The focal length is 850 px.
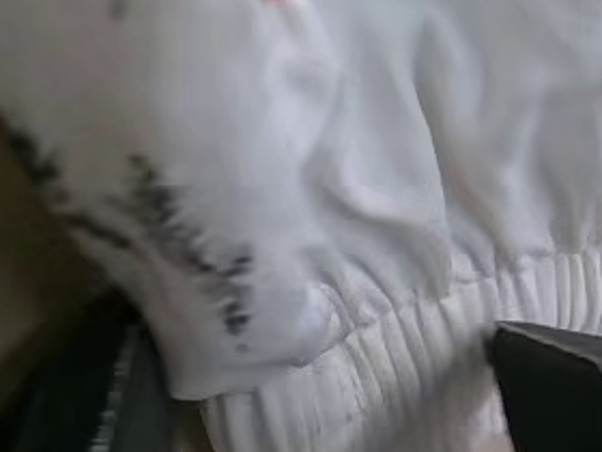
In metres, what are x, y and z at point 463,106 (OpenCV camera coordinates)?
(0.018, -0.013, 0.097)

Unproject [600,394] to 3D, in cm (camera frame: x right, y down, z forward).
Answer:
(2.6, 1.5, 7.5)

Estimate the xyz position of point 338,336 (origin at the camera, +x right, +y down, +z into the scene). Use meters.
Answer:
(0.004, 0.012, 0.092)

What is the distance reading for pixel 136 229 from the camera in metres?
0.069

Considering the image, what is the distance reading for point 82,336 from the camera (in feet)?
0.237

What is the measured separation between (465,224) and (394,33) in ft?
0.081

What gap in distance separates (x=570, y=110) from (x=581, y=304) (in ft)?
0.097

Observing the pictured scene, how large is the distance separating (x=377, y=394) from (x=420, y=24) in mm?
41

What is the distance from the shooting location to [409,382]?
9.9cm

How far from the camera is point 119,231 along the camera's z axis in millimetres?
70

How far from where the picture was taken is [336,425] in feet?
0.314

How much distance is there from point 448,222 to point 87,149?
0.047 m

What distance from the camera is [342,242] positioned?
0.090m

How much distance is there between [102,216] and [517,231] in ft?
0.188

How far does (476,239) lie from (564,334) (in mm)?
17

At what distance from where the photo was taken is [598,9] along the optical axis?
0.100 metres

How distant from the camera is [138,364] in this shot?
71 mm

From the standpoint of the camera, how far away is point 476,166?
10.0 cm
